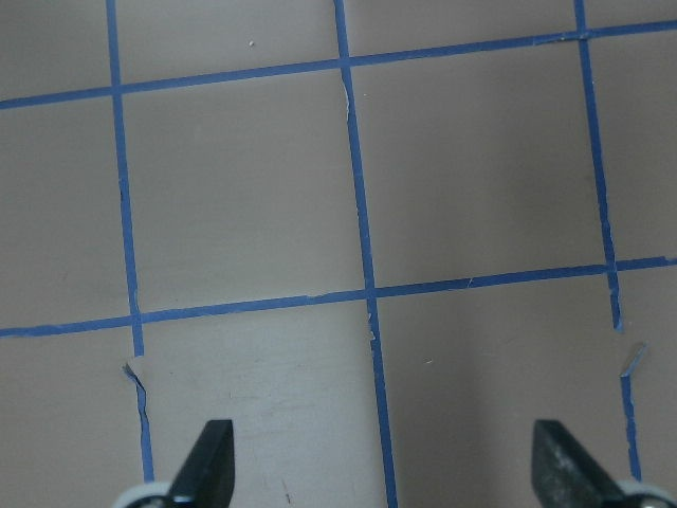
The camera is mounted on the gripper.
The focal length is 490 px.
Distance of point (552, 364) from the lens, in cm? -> 48.4
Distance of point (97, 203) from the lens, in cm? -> 50.2
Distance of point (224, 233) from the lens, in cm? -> 49.7
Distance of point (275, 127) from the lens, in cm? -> 50.0
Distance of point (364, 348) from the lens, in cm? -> 48.9
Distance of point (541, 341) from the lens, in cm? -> 48.5
